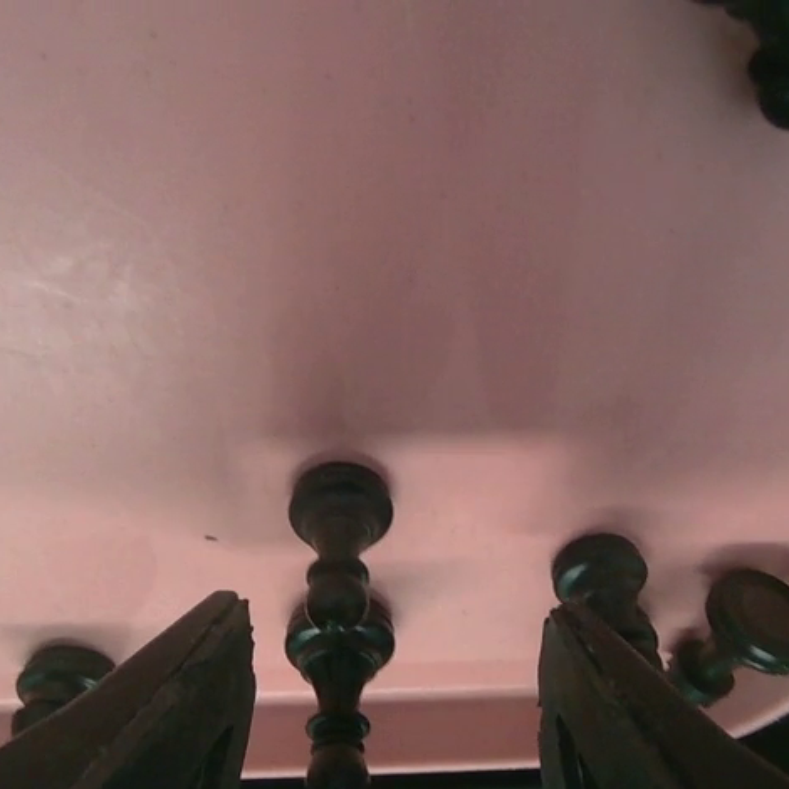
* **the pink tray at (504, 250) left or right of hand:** Right
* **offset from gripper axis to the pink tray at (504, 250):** Right by 0.012 m, up by 0.054 m
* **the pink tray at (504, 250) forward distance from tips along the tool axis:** 0.010 m
